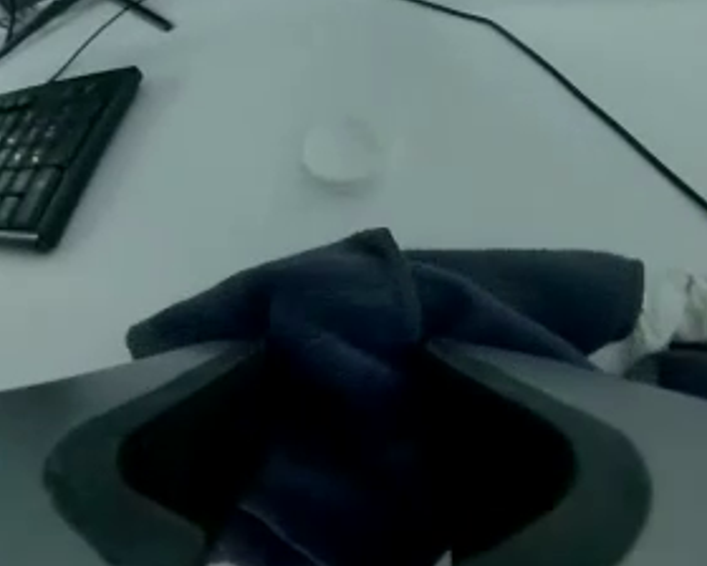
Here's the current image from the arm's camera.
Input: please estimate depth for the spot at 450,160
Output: Depth: 16.7 cm.
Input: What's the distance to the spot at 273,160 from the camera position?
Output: Roughly 18.3 cm from the viewpoint.
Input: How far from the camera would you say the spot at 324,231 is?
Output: I'd estimate 16.4 cm.
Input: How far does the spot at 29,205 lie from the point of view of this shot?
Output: 17.2 cm, roughly.
